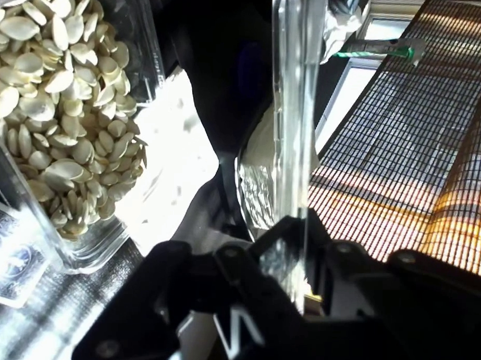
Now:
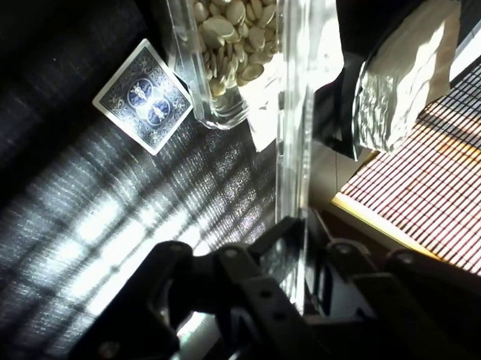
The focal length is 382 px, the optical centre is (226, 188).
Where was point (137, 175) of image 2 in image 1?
[1, 336]
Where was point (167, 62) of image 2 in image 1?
[17, 208]
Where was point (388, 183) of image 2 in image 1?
hidden
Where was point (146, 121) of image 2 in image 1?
[1, 276]
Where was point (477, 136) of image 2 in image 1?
[358, 187]
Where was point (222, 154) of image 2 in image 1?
[108, 279]
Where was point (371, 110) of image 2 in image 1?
[255, 196]
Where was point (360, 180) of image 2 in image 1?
hidden
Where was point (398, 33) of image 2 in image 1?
[261, 126]
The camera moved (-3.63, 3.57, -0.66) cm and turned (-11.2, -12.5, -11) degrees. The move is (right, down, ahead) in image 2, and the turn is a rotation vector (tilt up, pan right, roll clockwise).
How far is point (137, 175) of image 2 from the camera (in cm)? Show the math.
Same point in image 1: (1, 336)
Lens distortion: small
With the camera's turn undone = (1, 336) rotated by (11.2, 12.5, 11) degrees = (95, 214)
Disparity in x = 95 - 137 = -42 px
Pixels from centre = 95 - 226 = -131 px
Depth = (focal length × move right - pixels from centre × move ahead) / disparity = (382 × (-3.63) - (-131) × (-0.66)) / (-42) = (-1386.66 - 86.46) / (-42) = -1473.12 / (-42) = 35.1 cm
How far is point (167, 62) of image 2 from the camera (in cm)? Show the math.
Same point in image 1: (17, 208)
Lens distortion: small
With the camera's turn undone = (17, 208) rotated by (11.2, 12.5, 11) degrees = (119, 105)
Disparity in x = 119 - 167 = -48 px
Pixels from centre = 119 - 226 = -107 px
Depth = (focal length × move right - pixels from centre × move ahead) / disparity = (382 × (-3.63) - (-107) × (-0.66)) / (-48) = (-1386.66 - 70.62) / (-48) = -1457.28 / (-48) = 30.4 cm
